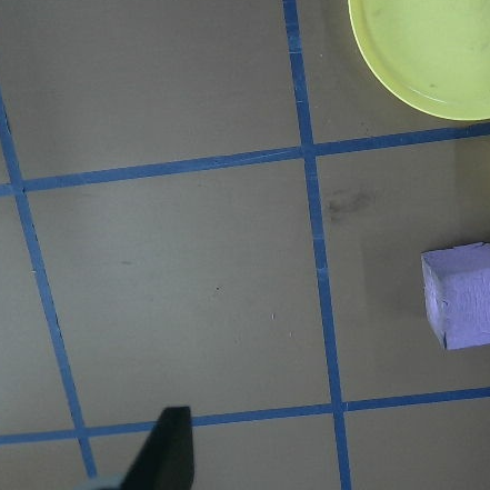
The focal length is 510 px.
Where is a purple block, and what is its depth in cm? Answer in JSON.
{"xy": [468, 279], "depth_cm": 38.3}
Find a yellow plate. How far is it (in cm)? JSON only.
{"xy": [468, 37], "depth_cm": 39.2}
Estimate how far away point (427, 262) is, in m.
0.42
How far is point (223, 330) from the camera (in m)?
0.46
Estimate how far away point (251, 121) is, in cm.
41.1
